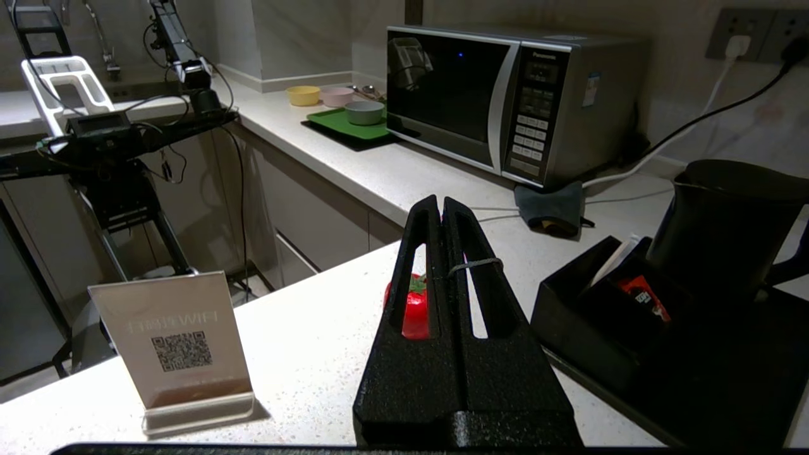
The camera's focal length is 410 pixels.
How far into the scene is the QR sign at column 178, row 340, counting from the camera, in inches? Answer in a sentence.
The distance between the lens and the QR sign at column 178, row 340 is 14.3in.
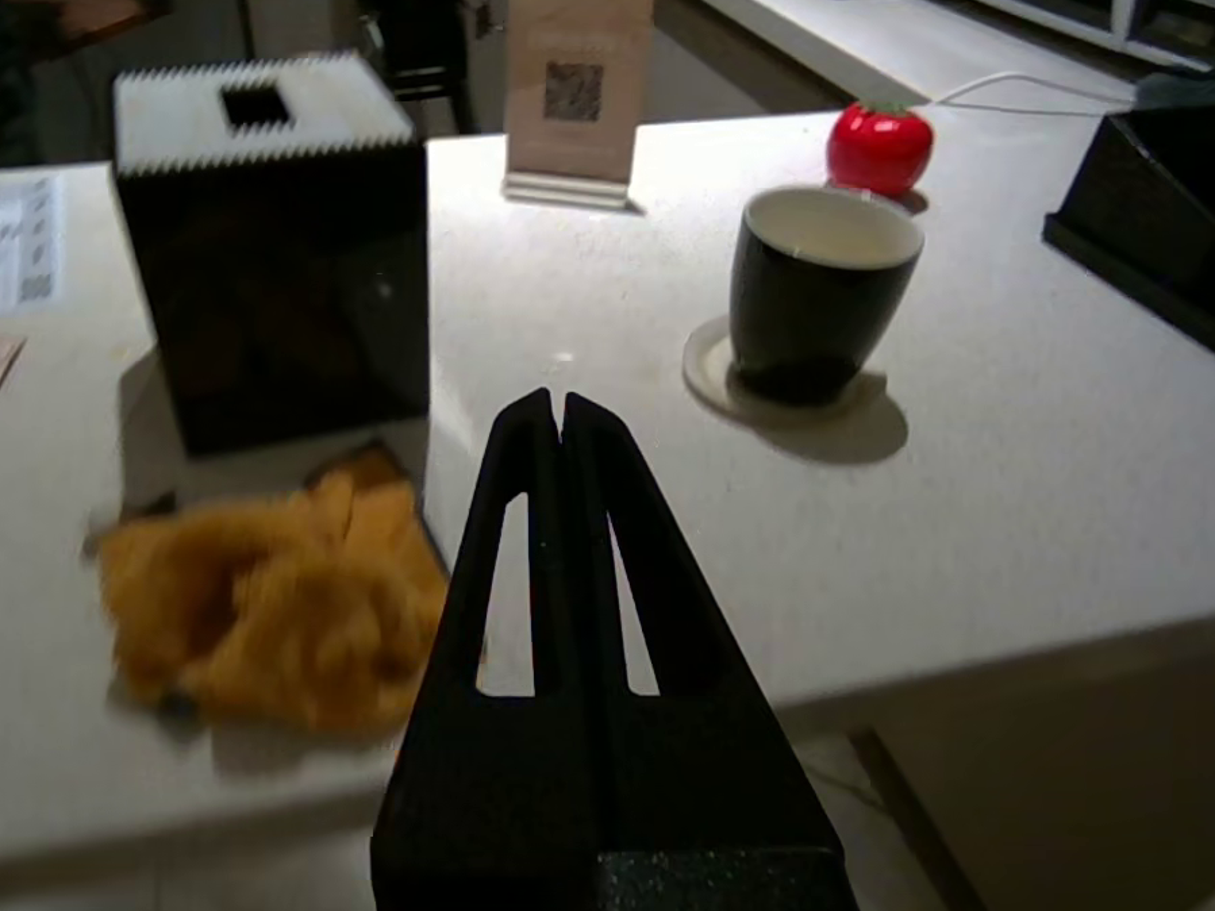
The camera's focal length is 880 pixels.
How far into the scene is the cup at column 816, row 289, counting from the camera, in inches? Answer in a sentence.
The distance between the lens and the cup at column 816, row 289 is 17.0in.
